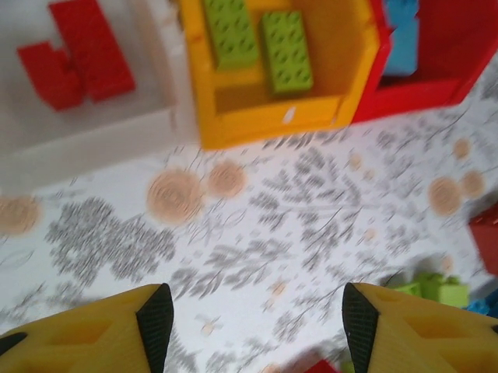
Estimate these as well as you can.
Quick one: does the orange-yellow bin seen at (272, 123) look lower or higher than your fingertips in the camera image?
higher
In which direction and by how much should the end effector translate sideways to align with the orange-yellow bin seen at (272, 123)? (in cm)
1.3 centimetres to the right
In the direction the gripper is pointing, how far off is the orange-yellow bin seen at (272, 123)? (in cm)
14.5 centimetres
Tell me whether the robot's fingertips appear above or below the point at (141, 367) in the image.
above
